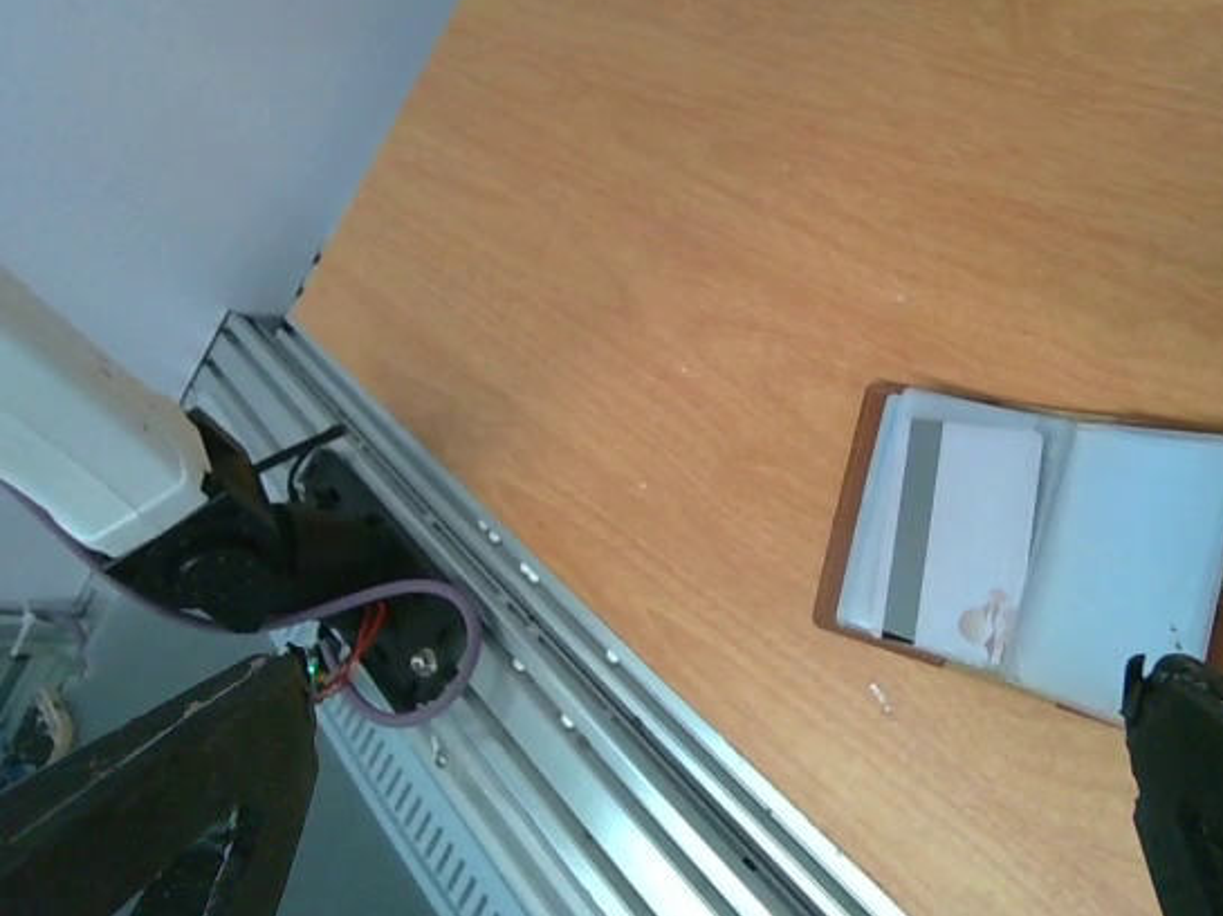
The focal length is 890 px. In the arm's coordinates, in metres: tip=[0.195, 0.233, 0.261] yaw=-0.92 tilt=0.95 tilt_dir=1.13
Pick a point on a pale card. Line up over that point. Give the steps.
Pale card: at (966, 530)
Spot straight below the gripper: (1129, 710)
Offset right in the picture ≈ -0.046 m
Offset up in the picture ≈ 0.064 m
Picture right, in the arm's axes = (cos(yaw), sin(yaw)) = (cos(-0.92), sin(-0.92)) = (0.606, -0.796)
Picture up, in the arm's axes = (-sin(yaw), cos(yaw)) = (0.796, 0.606)
Move = offset right · picture right + offset up · picture up = -0.046 · (0.606, -0.796) + 0.064 · (0.796, 0.606) = (0.023, 0.075) m
New position = tip + move = (0.195, 0.233) + (0.023, 0.075) = (0.218, 0.308) m
Length of the move = √(0.023² + 0.075²) = 0.078 m
Lined up to begin with (within 0.02 m)? 0.078 ≥ 0.02, so no
